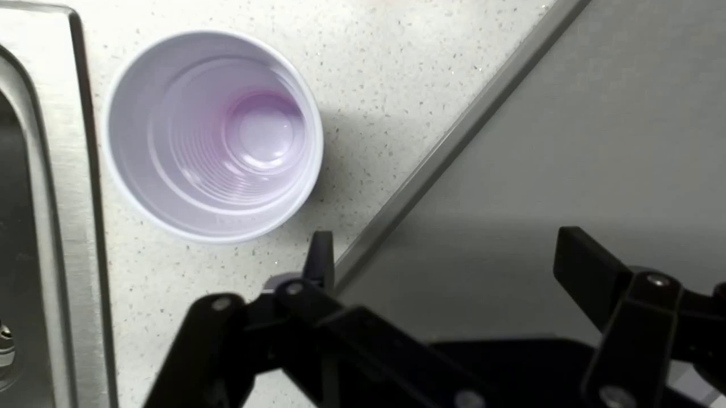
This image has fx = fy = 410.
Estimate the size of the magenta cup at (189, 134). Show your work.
Real span ≈ 9.2 cm
Opposite edges: (102, 129), (322, 144)
Span in pixels = √((322 - 102)² + (144 - 129)²) = 221 px
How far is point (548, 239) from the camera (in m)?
0.31
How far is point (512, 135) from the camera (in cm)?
29.7
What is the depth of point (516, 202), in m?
0.31
